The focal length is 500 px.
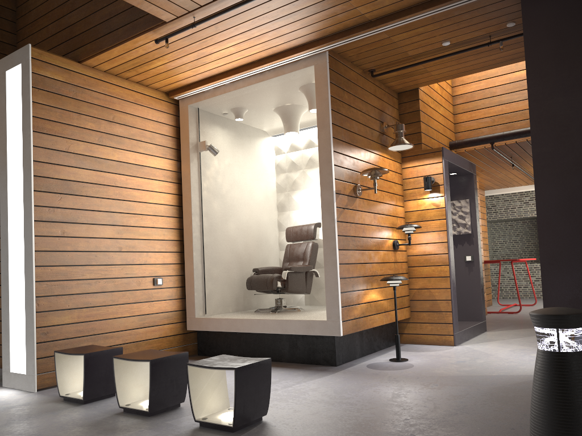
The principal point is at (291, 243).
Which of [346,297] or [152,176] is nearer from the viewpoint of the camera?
[346,297]

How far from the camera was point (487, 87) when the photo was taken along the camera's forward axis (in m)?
6.95

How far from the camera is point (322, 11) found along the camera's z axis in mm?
4141

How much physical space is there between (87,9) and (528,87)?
4055 mm

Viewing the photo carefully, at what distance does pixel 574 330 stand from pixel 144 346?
13.6ft

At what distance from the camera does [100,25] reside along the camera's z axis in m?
4.72

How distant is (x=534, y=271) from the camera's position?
40.8 ft

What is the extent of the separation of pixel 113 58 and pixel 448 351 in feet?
14.9

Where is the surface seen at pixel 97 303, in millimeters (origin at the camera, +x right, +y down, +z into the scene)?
(-1879, 586, 4888)

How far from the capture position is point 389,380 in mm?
4173

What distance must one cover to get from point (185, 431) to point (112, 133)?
332 centimetres

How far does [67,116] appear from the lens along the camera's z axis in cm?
477

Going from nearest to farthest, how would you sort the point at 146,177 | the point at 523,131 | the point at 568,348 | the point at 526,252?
the point at 568,348
the point at 146,177
the point at 523,131
the point at 526,252

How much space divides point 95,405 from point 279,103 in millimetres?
3805

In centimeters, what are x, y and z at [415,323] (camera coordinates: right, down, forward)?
(148, 97, 602)

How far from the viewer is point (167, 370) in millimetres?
3489

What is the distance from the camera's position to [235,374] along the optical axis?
2.95 m

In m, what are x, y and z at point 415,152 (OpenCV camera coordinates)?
(1.50, -1.09, 6.06)

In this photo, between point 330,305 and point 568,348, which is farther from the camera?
point 330,305

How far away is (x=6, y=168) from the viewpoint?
4.69m

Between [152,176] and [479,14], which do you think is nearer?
[479,14]

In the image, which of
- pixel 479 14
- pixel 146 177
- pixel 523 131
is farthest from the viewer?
pixel 523 131

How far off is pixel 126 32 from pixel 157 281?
2.51 m
